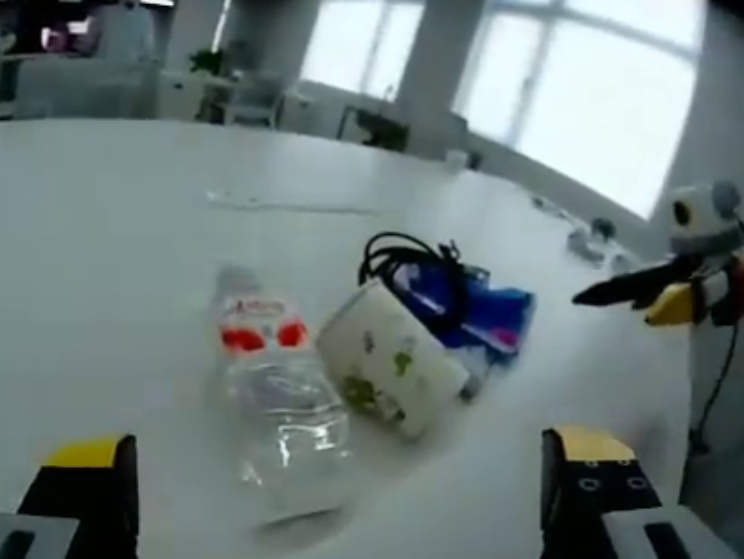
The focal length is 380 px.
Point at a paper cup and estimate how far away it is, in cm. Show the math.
Location: (387, 363)
Edge pixels: (334, 314), (435, 413)
Size in the image = √((435 − 334)² + (413 − 314)²) = 141 px
True size ≈ 8.0 cm
Distance = focal length × true size / size in the image = 380 × 8.0 / 141 = 21.6 cm
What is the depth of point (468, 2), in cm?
236.6
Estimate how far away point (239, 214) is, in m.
0.455
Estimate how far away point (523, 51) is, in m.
2.130
